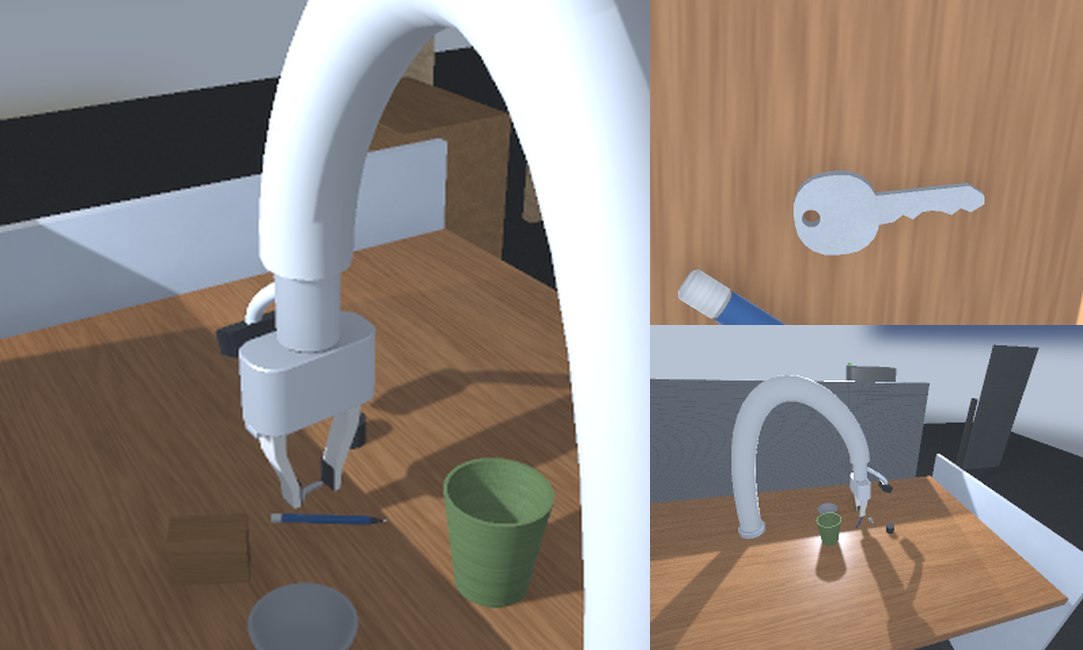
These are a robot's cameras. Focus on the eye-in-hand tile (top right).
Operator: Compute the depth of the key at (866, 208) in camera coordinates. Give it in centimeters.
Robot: 13.7 centimeters
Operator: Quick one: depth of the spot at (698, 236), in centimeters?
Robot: 14.1 centimeters
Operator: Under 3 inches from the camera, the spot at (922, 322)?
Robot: no
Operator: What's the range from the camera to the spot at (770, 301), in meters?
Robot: 0.146 meters
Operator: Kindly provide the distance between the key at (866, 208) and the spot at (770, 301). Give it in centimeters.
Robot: 3.2 centimeters
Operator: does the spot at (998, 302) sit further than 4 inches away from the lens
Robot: yes
